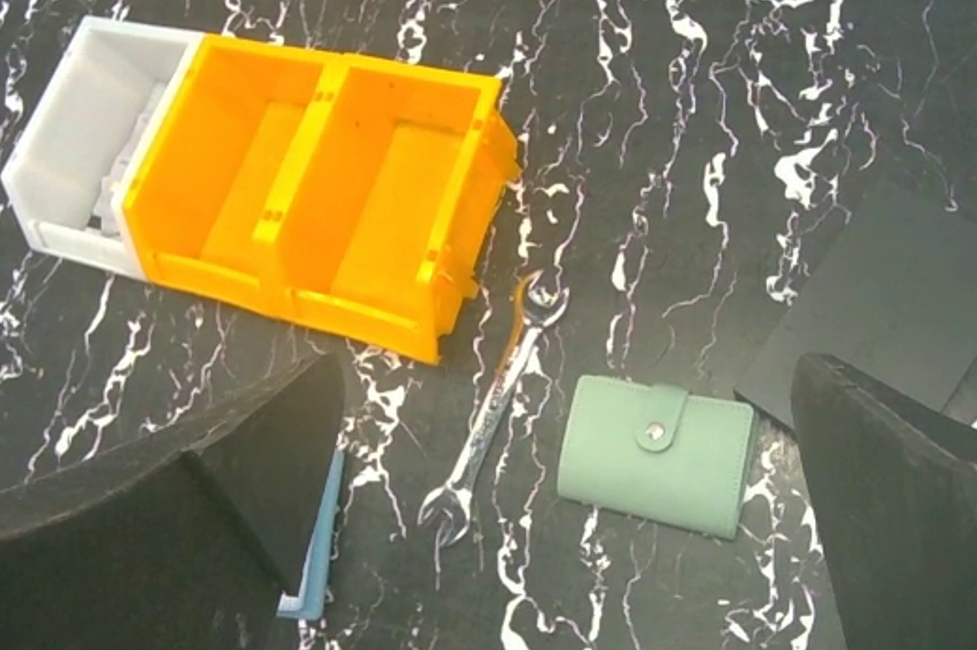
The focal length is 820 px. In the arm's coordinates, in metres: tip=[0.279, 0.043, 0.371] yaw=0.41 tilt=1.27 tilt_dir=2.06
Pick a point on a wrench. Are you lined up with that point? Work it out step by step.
Wrench: at (538, 295)
Where the gripper would land if lowered straight down: (708, 519)
Gap right in the image ≈ -0.104 m
Gap up in the image ≈ 0.149 m
Image right, in the arm's axes = (cos(yaw), sin(yaw)) = (cos(0.41), sin(0.41)) = (0.917, 0.399)
Image up, in the arm's axes = (-sin(yaw), cos(yaw)) = (-0.399, 0.917)
Move = gap right * image right + gap up * image up = -0.104 * (0.917, 0.399) + 0.149 * (-0.399, 0.917) = (-0.155, 0.095) m
Goal = tip + move = (0.279, 0.043) + (-0.155, 0.095) = (0.124, 0.138) m
Distance to move = sqrt((-0.155)^2 + 0.095^2) = 0.182 m
Lined up (within 0.02 m)? 0.182 >= 0.02, so no
